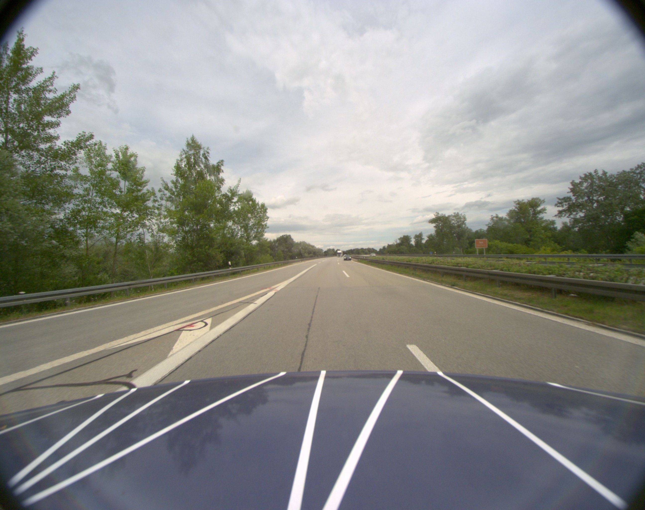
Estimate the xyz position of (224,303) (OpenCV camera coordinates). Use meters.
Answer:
(-3.60, 1.67, 8.26)

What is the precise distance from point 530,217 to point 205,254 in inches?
3859

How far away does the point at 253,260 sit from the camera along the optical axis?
30.7m

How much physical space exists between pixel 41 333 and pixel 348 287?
9.71m

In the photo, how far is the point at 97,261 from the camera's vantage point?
35.3 ft

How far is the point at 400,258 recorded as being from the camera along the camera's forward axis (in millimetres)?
20793

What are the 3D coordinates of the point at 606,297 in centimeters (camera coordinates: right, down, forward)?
(581, 82, 466)

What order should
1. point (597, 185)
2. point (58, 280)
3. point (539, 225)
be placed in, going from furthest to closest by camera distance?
point (539, 225) > point (597, 185) > point (58, 280)

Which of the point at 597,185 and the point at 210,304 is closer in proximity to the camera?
the point at 210,304

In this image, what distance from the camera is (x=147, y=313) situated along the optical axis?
7.39 metres

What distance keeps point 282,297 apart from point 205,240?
47.6 feet

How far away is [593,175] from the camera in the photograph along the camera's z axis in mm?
43697

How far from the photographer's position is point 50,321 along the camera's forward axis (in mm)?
6981

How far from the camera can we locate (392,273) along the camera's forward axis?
1700 cm

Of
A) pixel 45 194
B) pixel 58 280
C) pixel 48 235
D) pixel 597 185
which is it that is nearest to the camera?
pixel 48 235

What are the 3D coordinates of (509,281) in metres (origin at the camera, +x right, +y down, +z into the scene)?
(5.91, 0.75, 7.21)

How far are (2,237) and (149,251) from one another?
7843 mm

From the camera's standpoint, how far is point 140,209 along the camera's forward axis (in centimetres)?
1413

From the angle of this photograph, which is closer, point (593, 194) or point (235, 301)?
point (235, 301)

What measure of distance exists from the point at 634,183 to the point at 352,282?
66599 millimetres

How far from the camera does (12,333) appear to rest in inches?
231

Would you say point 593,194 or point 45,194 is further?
point 593,194

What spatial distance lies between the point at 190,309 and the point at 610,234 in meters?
65.4
